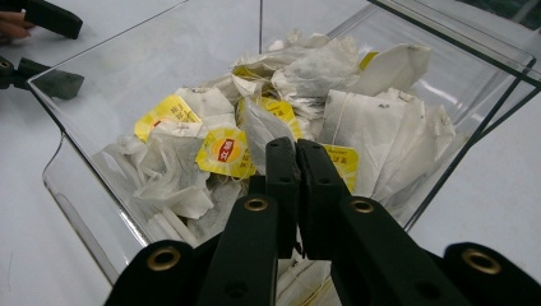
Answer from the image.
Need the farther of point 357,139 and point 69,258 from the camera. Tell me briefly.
Point 69,258 is more distant.
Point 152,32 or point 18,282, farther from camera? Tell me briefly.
That would be point 152,32.
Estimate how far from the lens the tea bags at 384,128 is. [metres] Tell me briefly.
Approximately 0.139 m.
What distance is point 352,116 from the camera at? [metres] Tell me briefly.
Around 0.144 m.
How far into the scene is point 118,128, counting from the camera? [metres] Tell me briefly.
It's roughly 0.222 m from the lens.
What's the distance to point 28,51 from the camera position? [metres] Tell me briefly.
I'd estimate 0.262 m.
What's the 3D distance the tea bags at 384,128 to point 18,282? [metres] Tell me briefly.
Somewhere around 0.222 m.
